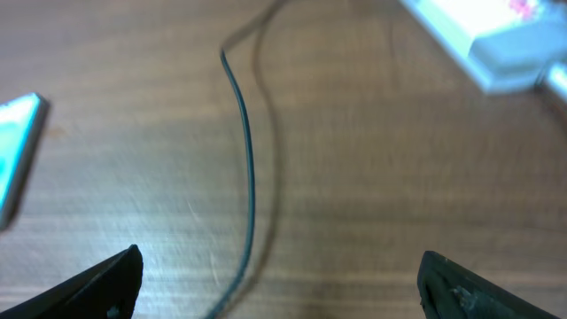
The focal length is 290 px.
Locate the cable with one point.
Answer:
[249, 168]

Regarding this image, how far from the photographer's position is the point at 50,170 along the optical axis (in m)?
0.23

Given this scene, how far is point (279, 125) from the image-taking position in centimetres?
20.7

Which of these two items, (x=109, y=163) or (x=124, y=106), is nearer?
(x=109, y=163)

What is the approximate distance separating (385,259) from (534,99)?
13.9 centimetres

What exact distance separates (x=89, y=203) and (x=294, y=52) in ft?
0.65

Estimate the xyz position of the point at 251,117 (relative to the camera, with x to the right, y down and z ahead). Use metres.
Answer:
(-0.022, -0.031, 0.217)

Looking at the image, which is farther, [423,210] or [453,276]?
[423,210]

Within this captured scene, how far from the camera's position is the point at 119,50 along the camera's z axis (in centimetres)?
32.0

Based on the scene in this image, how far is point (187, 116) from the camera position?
0.764 ft

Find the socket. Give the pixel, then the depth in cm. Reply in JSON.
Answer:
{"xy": [478, 31], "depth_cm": 18.7}

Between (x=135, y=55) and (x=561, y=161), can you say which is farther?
(x=135, y=55)

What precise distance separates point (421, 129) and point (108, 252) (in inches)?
8.30

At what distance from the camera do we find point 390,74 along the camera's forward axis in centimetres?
21.2

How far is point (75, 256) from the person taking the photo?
18.2 cm

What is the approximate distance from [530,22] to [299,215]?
0.618 ft

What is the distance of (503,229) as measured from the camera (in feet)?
0.46

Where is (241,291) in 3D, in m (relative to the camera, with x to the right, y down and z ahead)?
(-0.020, 0.069, 0.149)

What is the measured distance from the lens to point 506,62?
0.17 metres
